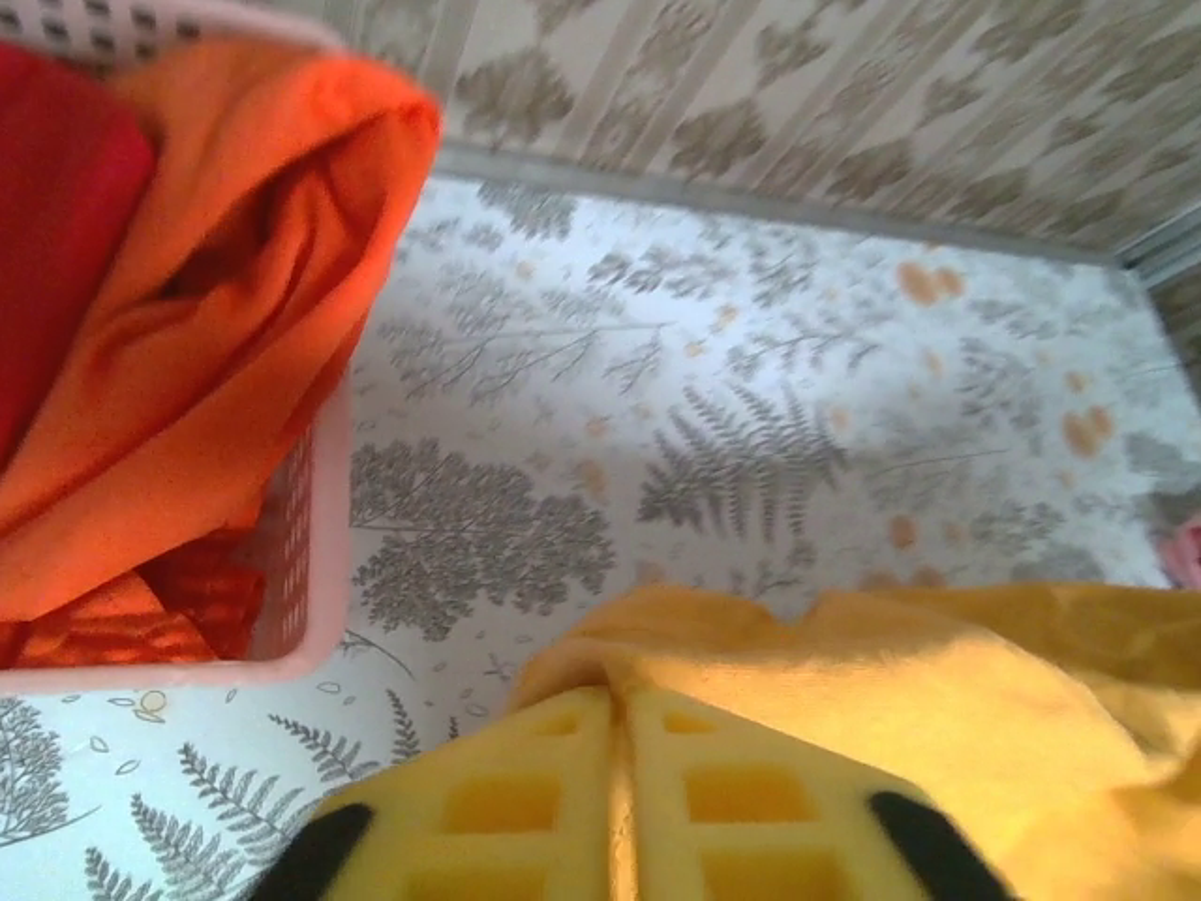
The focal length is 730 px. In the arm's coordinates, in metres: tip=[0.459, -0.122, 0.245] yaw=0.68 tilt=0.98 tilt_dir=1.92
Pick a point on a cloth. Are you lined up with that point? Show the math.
Cloth: pixel (222, 323)
Spot straight below the gripper: (361, 779)
Gap right in the picture ≈ -0.071 m
Gap up in the picture ≈ 0.118 m
Picture right, in the arm's axes = (cos(yaw), sin(yaw)) = (cos(0.68), sin(0.68)) = (0.778, 0.629)
Picture up, in the arm's axes = (-sin(yaw), cos(yaw)) = (-0.629, 0.778)
Move = gap right × picture right + gap up × picture up = -0.071 × (0.778, 0.629) + 0.118 × (-0.629, 0.778) = (-0.129, 0.047) m
Goal = tip + move = (0.459, -0.122) + (-0.129, 0.047) = (0.330, -0.075) m
Length of the move = √((-0.129)² + 0.047²) = 0.137 m
Lined up (within 0.02 m)? 0.137 ≥ 0.02, so no
